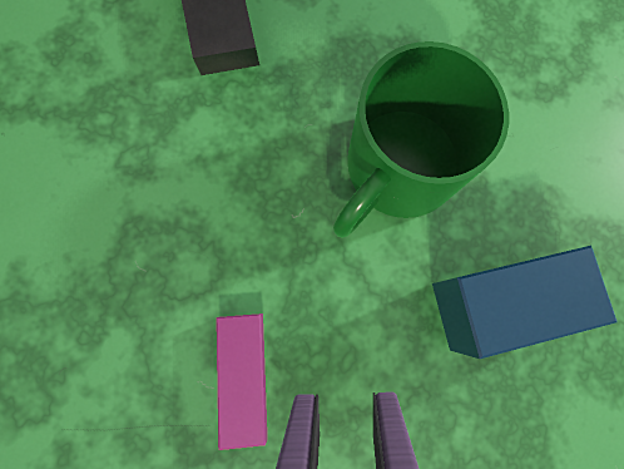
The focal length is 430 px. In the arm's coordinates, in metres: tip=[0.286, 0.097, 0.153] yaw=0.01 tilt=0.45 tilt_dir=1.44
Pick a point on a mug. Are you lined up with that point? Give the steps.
Mug: at (421, 131)
Where the gripper would land: (329, 359)
Offset right in the image ≈ 0.065 m
Offset up in the image ≈ 0.149 m
Image right, in the arm's axes = (cos(yaw), sin(yaw)) = (cos(0.01), sin(0.01)) = (1.000, 0.010)
Image up, in the arm's axes = (-sin(yaw), cos(yaw)) = (-0.010, 1.000)
Move = offset right × image right + offset up × image up = 0.065 × (1.000, 0.010) + 0.149 × (-0.010, 1.000) = (0.064, 0.150) m
New position = tip + move = (0.286, 0.097) + (0.064, 0.150) = (0.350, 0.247) m
Distance to move = √(0.064² + 0.150²) = 0.163 m
Lined up (within 0.02 m)? 0.163 ≥ 0.02, so no
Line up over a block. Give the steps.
Block: at (241, 381)
Where the gripper would land: (329, 359)
Offset right in the image ≈ -0.051 m
Offset up in the image ≈ -0.008 m
Image right, in the arm's axes = (cos(yaw), sin(yaw)) = (cos(0.01), sin(0.01)) = (1.000, 0.010)
Image up, in the arm's axes = (-sin(yaw), cos(yaw)) = (-0.010, 1.000)
Move = offset right × image right + offset up × image up = -0.051 × (1.000, 0.010) + (-0.008) × (-0.010, 1.000) = (-0.051, -0.009) m
New position = tip + move = (0.286, 0.097) + (-0.051, -0.009) = (0.235, 0.088) m
Distance to move = √((-0.051)² + (-0.009)²) = 0.052 m
Lined up already (within 0.02 m)? 0.052 ≥ 0.02, so no
